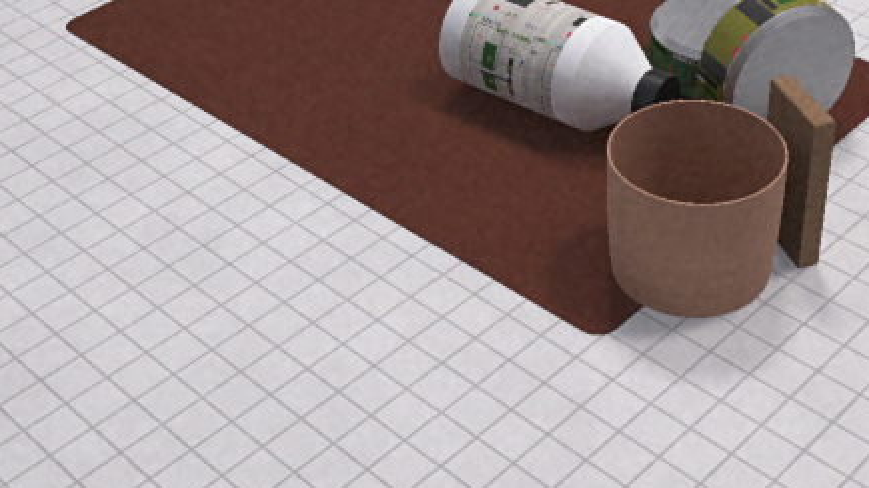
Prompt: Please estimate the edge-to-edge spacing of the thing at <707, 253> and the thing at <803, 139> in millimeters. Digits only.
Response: 6

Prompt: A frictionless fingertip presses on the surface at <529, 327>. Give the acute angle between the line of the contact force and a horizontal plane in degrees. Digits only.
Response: 90

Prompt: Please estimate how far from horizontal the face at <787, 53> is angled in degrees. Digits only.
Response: 90

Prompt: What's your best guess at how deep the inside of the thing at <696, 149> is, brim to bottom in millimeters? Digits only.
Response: 64

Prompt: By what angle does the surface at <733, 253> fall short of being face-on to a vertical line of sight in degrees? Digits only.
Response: 88

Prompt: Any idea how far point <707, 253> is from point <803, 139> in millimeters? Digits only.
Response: 73

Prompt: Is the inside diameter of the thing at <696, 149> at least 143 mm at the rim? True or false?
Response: false

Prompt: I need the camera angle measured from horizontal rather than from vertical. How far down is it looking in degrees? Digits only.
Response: 40

